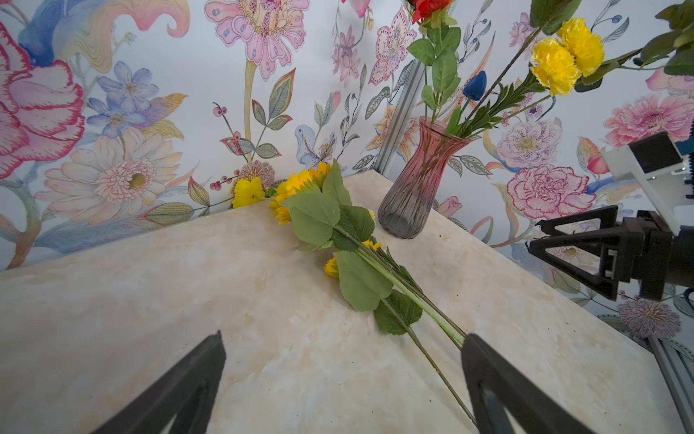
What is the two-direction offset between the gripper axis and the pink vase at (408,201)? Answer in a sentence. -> You'd move 129 mm to the right and 113 mm down.
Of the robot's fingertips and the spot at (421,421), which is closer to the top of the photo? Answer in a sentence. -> The robot's fingertips are closer to the top edge than the spot at (421,421).
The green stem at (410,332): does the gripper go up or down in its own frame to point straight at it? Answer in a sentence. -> It's down in the gripper's frame.
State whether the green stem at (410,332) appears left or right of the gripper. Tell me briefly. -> My answer: right.
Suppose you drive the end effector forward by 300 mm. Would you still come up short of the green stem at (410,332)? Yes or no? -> no
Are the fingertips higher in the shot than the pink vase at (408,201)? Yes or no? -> No.
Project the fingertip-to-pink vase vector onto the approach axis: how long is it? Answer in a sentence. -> I'd say 378 mm.
